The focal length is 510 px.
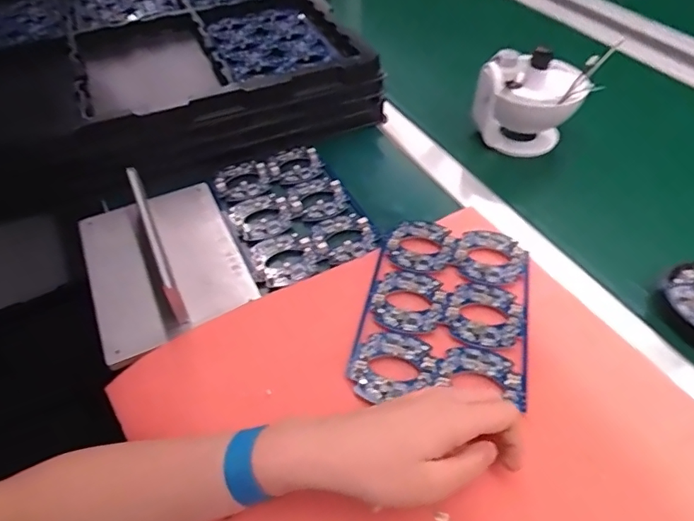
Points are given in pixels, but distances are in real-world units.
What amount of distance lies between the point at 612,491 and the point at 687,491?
55mm

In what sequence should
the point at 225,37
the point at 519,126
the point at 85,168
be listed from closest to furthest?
the point at 85,168, the point at 519,126, the point at 225,37

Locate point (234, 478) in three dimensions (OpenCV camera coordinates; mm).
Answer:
(-68, 132, 305)

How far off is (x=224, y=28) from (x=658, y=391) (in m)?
0.673

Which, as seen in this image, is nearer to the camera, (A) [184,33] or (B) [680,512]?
(B) [680,512]

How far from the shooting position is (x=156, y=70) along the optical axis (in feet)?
2.266

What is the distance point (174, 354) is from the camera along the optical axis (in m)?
0.426

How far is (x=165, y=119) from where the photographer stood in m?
0.546

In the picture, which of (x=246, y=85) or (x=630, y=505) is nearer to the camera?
(x=630, y=505)

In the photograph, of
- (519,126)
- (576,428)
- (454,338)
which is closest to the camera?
(576,428)

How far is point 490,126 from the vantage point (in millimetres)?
618

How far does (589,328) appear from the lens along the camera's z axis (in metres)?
0.438

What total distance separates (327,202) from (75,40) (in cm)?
40.8

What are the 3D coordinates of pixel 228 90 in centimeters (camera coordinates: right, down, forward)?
(-13.3, -19.0, 57.2)

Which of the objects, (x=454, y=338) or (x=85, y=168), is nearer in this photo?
(x=454, y=338)

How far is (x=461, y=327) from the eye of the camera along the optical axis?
43.0 cm

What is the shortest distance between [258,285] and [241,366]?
0.096m

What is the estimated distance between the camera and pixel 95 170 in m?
0.545

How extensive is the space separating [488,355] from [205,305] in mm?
250

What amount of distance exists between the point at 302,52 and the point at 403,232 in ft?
0.995

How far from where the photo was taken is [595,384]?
40.5 cm

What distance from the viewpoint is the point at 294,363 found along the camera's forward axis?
1.360 feet

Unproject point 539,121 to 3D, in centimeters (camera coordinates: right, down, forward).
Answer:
(22.3, -16.1, 59.5)
